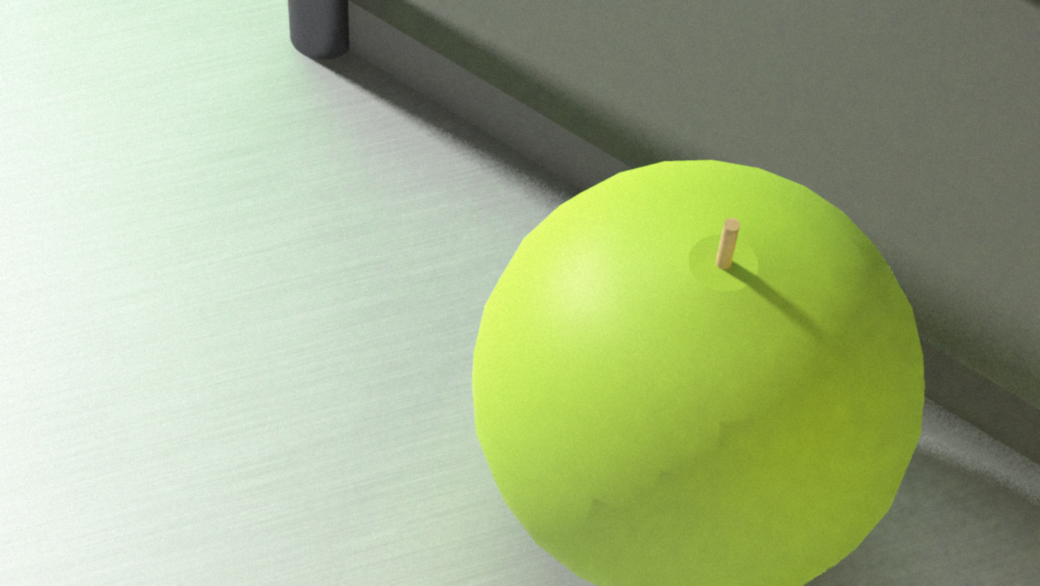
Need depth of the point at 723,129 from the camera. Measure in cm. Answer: Roughly 41.2 centimeters.
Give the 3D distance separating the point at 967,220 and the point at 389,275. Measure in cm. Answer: Roughly 11.5 centimeters.
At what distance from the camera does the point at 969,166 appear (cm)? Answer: Roughly 41.0 centimeters.
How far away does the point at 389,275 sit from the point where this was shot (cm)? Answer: Roughly 40.6 centimeters.
